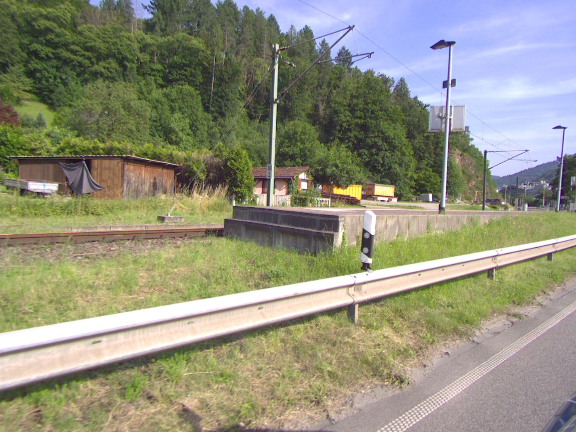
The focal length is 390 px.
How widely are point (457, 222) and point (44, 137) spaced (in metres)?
31.8

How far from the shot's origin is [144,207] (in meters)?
15.6

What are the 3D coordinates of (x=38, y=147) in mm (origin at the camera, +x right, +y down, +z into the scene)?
(-19469, -5166, 29415)

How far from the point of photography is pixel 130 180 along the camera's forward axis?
21.1 m

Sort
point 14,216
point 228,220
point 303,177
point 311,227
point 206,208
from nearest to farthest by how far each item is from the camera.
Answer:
1. point 311,227
2. point 228,220
3. point 14,216
4. point 206,208
5. point 303,177

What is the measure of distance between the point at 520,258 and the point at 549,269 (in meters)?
1.23

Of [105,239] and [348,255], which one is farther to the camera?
[105,239]

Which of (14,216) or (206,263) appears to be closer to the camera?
(206,263)

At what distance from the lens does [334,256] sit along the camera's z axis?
6.54 m

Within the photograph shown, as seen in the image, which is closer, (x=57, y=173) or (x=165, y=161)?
(x=57, y=173)

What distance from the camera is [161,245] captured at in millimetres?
7475

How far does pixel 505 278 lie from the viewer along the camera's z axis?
23.8 ft

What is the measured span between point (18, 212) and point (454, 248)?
12.7m

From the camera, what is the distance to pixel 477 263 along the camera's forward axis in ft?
20.8

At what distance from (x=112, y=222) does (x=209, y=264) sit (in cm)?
746

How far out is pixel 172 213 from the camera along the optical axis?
15694mm

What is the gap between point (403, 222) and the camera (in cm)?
863

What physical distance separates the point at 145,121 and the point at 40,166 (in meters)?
45.7

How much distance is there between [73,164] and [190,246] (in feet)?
58.0

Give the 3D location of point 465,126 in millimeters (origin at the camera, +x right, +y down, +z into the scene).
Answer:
(5343, -2613, 12157)

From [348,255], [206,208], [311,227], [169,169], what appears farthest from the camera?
[169,169]

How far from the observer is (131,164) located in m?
21.0

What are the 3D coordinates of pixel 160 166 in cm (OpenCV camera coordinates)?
(-777, -291, 2338)
